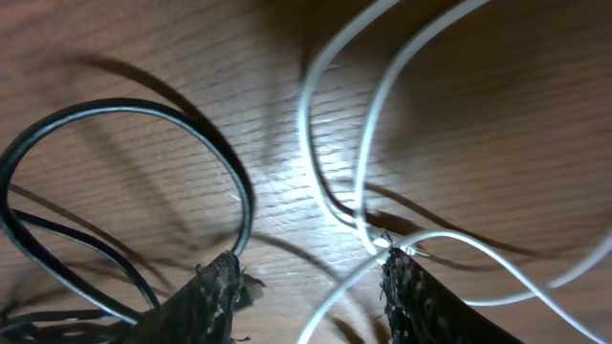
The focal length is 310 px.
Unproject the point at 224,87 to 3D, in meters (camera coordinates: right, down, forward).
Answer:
(-0.026, -0.028, 0.103)

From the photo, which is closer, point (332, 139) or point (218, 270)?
point (218, 270)

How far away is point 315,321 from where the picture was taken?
0.17 m

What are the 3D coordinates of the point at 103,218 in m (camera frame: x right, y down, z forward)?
(-0.091, 0.022, 0.141)

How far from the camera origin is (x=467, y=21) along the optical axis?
87 mm

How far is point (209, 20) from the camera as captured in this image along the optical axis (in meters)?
0.09

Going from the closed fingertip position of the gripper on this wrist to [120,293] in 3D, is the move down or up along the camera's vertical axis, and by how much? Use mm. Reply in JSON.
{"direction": "down", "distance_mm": 34}

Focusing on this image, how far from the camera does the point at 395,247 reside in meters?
0.13

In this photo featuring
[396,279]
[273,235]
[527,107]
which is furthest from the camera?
[273,235]

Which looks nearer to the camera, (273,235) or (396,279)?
(396,279)

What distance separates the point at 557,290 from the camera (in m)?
0.14

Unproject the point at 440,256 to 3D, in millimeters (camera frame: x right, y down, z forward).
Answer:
(60, 38, 136)

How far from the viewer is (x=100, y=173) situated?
0.13 meters

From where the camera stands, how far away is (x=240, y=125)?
11.0 centimetres

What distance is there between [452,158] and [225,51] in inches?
3.36

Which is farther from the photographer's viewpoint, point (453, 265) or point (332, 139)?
point (453, 265)

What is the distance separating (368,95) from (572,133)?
2.71 inches

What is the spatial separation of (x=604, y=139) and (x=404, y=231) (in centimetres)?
7.3

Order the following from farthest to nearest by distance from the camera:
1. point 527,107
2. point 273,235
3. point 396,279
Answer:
point 273,235
point 527,107
point 396,279

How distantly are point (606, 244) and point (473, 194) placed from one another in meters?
0.06

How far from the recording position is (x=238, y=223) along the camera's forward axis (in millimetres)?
136

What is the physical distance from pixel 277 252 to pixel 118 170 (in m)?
0.08

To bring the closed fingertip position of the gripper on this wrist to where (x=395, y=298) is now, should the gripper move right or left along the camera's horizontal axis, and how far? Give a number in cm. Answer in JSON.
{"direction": "right", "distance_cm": 2.2}

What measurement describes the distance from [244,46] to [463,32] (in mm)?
65

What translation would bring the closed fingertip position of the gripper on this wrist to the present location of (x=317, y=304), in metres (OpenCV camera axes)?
(0.008, 0.035, 0.067)

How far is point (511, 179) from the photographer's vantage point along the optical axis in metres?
0.11

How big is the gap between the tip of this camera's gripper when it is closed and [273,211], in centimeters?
4.2
